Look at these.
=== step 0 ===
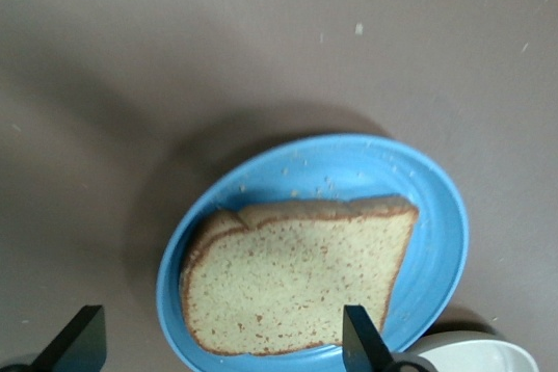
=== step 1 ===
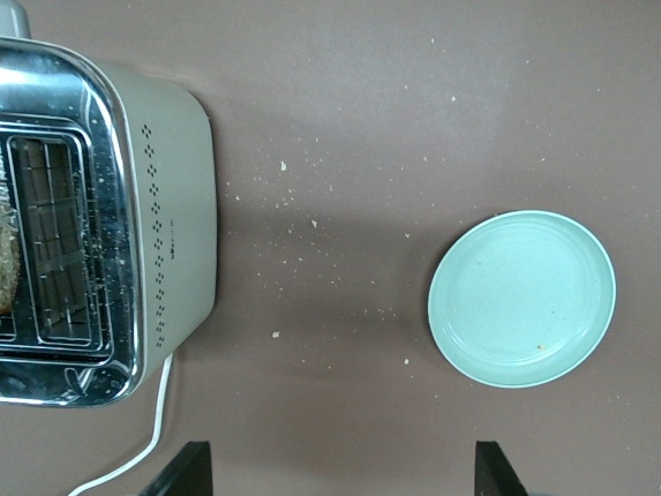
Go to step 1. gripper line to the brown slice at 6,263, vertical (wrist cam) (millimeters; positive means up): 63
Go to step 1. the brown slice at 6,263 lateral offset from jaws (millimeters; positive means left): 235
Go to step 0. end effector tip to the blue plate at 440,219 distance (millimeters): 161
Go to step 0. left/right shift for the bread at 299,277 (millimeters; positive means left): -40
